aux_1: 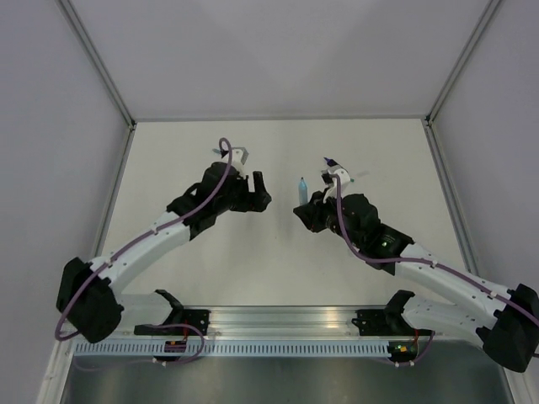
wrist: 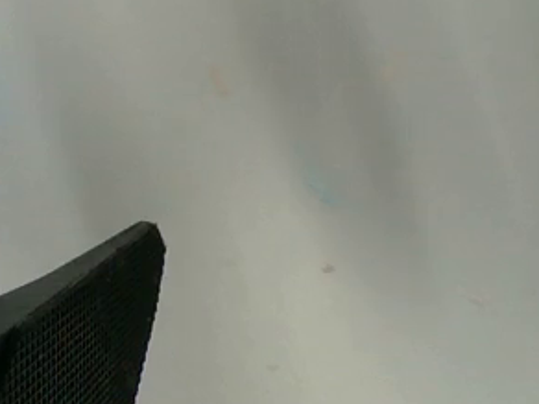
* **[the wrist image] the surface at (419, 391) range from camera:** 0.343 meters
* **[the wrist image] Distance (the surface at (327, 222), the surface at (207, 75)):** 0.085 meters
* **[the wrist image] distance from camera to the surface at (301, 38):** 0.327 meters
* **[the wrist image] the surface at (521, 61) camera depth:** 0.356 meters
